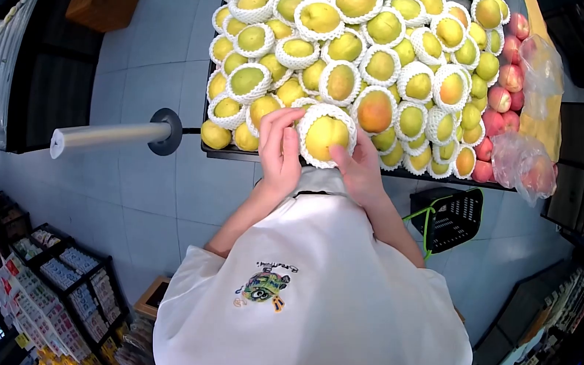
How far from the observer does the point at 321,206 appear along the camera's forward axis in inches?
16.04

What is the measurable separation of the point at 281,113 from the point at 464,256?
2236mm

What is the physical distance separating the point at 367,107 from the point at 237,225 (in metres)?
0.32

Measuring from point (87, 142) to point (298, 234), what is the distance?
2.13 m

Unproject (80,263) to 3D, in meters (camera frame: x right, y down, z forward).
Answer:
(-2.048, 0.809, 1.358)

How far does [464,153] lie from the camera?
0.49 m

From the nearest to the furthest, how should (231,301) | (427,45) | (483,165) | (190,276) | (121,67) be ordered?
(231,301)
(190,276)
(427,45)
(483,165)
(121,67)

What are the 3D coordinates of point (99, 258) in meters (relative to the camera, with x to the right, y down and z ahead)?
(-1.896, 0.776, 1.537)

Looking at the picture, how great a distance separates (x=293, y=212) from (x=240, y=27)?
409mm

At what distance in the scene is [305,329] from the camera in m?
0.21

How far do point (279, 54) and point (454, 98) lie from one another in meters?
0.38

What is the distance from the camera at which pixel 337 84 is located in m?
0.38

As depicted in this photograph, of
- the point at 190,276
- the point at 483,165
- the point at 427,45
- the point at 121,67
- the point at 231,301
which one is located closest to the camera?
the point at 231,301

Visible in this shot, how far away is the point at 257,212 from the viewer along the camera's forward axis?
378 millimetres

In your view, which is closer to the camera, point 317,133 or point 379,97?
point 317,133

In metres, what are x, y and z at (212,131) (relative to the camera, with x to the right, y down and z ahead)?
(-0.181, -0.115, 0.481)

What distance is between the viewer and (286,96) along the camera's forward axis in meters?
0.46

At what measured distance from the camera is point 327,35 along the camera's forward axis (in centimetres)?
34.8

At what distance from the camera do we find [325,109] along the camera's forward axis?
30.5 centimetres

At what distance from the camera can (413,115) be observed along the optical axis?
405 millimetres

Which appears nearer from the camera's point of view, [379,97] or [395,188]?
[379,97]

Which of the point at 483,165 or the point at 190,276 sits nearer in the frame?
the point at 190,276

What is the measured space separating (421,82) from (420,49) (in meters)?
0.07
